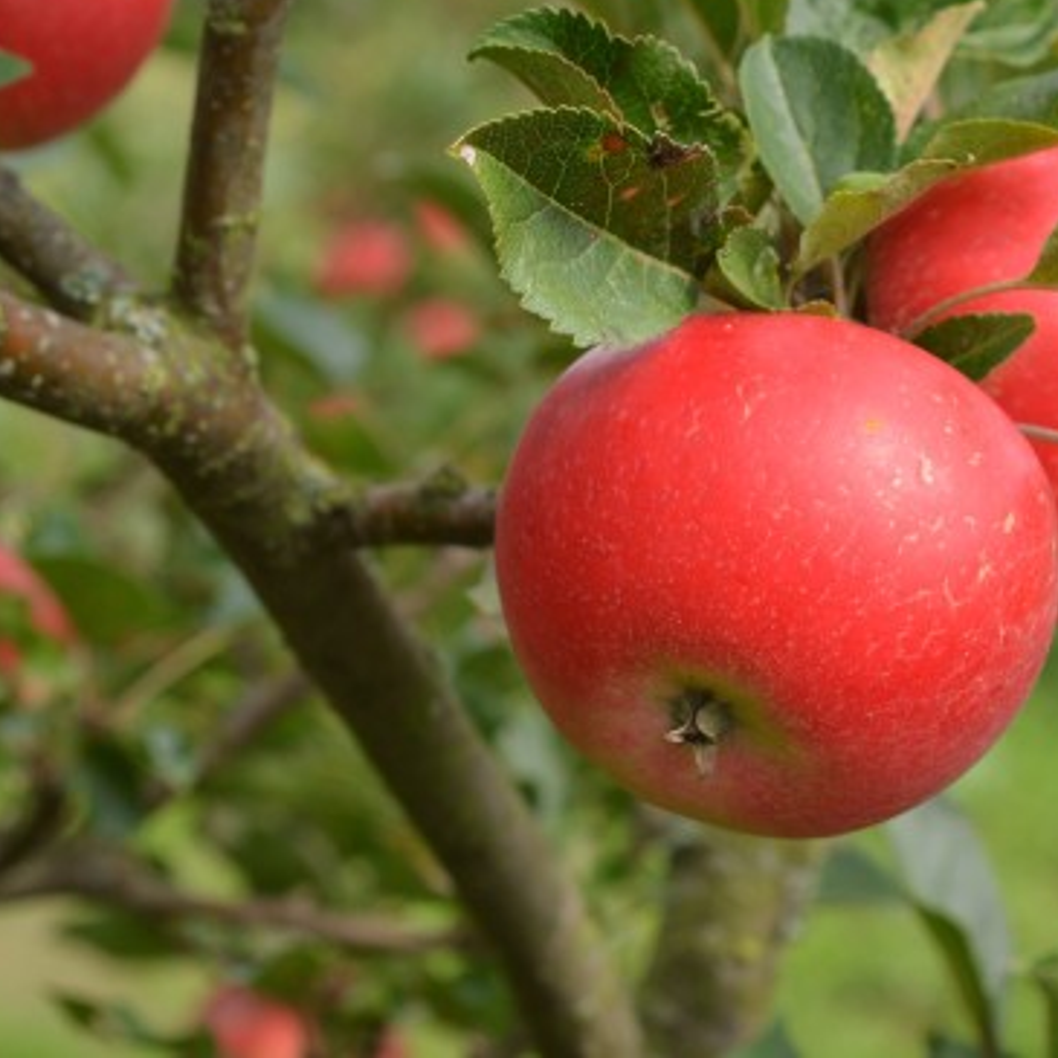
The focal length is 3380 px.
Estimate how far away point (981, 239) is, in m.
0.488
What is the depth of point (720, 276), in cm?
46.6
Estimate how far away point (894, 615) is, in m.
0.438
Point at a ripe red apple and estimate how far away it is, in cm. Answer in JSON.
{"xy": [775, 569], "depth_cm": 43.5}
